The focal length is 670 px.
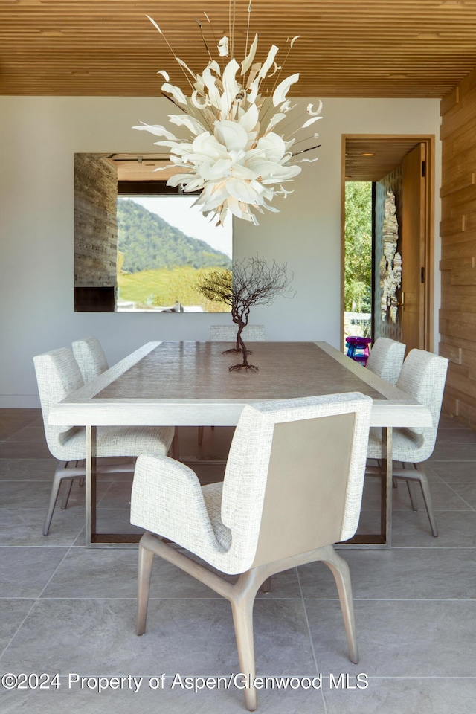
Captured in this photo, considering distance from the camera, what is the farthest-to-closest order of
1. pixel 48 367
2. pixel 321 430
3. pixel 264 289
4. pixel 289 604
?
pixel 264 289 > pixel 48 367 > pixel 289 604 > pixel 321 430

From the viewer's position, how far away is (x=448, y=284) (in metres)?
5.71

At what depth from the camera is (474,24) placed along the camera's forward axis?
4281 mm

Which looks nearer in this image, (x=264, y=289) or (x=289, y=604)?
(x=289, y=604)

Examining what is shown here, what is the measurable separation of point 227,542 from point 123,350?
4.55 metres

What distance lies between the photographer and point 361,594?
233cm

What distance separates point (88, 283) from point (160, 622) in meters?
4.39

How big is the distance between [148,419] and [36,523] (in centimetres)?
111

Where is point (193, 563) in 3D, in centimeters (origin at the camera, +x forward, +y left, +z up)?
(187, 13, -58)

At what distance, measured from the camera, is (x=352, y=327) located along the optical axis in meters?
11.6

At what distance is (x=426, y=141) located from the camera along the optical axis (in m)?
5.97

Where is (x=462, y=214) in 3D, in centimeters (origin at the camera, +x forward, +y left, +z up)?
(532, -179, 113)

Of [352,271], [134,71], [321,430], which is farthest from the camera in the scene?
[352,271]

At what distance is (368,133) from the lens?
5.93 metres

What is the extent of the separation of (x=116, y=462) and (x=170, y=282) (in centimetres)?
271

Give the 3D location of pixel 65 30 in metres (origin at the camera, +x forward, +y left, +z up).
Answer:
(4.41, 1.14, 2.15)

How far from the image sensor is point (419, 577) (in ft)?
8.09

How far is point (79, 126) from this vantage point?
5.98 metres

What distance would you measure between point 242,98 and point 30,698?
2.07 m

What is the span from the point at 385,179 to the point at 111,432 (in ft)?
21.3

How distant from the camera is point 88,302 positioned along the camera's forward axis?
612cm

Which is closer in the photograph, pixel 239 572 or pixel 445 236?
pixel 239 572
